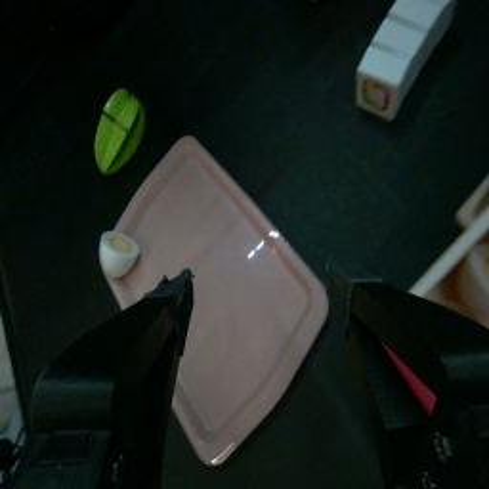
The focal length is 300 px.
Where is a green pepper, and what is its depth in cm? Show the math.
Location: (119, 130)
Endpoints: (99, 127), (139, 138)
Size in pixels = sqrt((139 - 99)**2 + (138 - 127)**2) = 41 px
Physical size ~ 4.7 cm
Depth = focal length * physical size / size in pixels = 300 * 4.7 / 41 = 34.4 cm
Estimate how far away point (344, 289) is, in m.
0.125
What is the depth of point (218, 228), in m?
0.302
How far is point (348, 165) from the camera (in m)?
0.274
